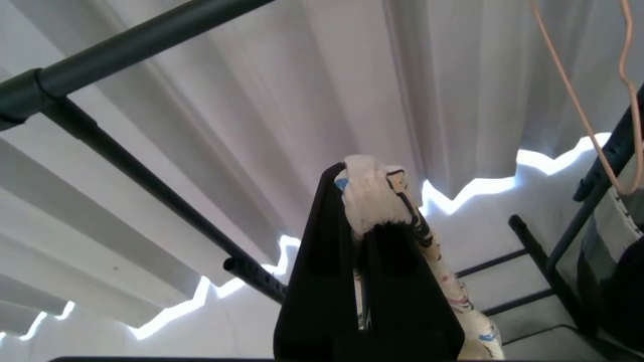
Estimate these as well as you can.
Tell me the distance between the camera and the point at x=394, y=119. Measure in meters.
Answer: 0.940 meters
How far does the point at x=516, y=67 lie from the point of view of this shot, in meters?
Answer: 0.887 meters
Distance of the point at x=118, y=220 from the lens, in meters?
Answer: 1.003 meters
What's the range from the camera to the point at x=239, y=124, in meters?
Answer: 0.858 meters
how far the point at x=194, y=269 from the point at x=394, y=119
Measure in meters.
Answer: 0.924 meters
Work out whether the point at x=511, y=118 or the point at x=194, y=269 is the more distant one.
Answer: The point at x=194, y=269
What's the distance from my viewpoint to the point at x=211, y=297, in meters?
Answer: 1.346 meters
